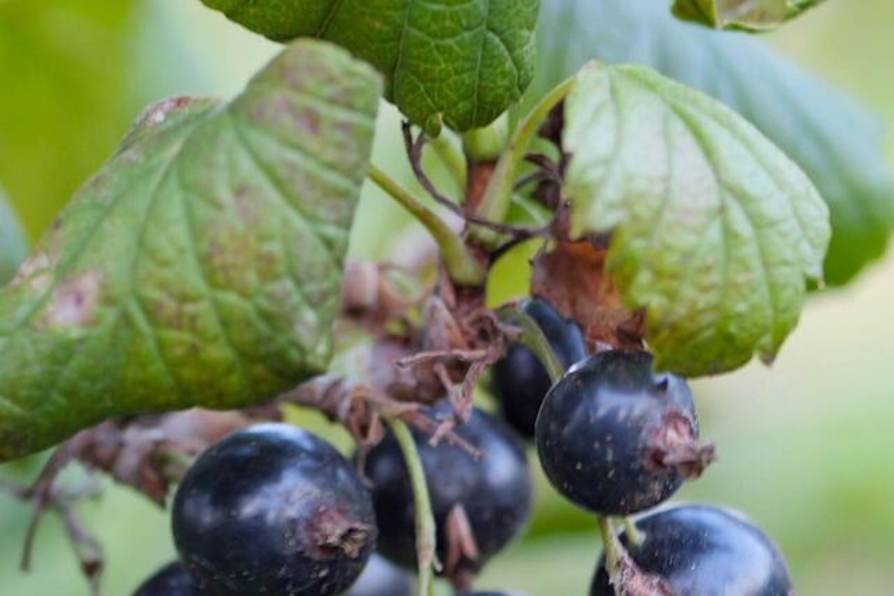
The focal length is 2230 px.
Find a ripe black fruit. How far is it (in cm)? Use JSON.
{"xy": [619, 434], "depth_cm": 14.2}
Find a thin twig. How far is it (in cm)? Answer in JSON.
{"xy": [444, 200], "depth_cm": 15.5}
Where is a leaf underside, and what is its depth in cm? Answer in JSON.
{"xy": [693, 217], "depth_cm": 14.0}
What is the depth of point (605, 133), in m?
0.140
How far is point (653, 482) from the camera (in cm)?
14.3
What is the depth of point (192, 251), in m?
0.137
